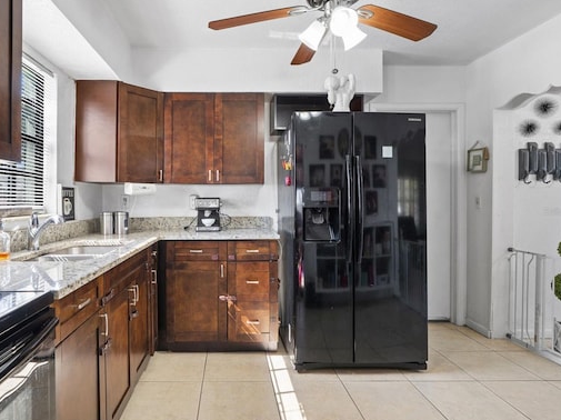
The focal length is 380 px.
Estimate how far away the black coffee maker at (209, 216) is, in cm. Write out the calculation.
Edges: (208, 197), (208, 231)
True size ≈ 31.0 cm
Size in pixels = 231 - 197 = 34 px
Depth = focal length · true size / size in pixels = 380 · 31.0 / 34 = 346.5 cm
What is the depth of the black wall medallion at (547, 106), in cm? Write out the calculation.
Edges: (533, 108), (558, 108)
True size ≈ 21.1 cm
Size in pixels = 558 - 533 = 25 px
Depth = focal length · true size / size in pixels = 380 · 21.1 / 25 = 320.7 cm
